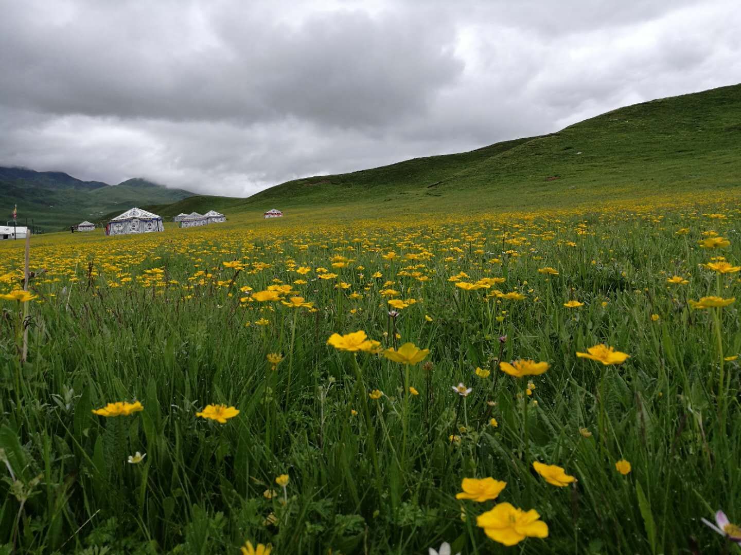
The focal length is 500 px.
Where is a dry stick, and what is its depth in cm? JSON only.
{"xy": [25, 303], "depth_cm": 87.0}
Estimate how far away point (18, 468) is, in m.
0.800
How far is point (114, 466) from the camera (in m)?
0.810
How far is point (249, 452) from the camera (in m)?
0.818
